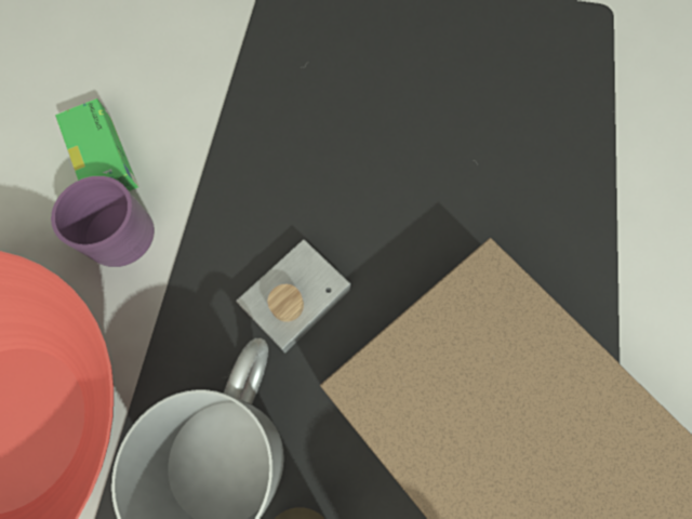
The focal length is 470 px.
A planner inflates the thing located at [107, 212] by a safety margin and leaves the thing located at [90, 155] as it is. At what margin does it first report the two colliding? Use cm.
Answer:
0.6
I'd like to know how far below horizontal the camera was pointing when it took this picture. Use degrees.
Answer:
71
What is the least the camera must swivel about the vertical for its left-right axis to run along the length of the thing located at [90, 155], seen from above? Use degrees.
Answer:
63
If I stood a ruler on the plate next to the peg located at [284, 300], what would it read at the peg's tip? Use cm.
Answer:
1.4
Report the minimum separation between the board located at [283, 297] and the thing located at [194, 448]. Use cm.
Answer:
1.3
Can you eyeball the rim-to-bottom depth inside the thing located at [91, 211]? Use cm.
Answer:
4.3
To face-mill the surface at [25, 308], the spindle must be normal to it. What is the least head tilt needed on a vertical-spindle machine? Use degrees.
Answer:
51
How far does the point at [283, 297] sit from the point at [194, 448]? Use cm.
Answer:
12.1
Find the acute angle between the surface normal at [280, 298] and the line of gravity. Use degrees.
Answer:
0
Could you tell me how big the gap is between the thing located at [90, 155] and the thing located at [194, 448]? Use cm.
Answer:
18.2
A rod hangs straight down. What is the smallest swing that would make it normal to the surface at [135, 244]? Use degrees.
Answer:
89
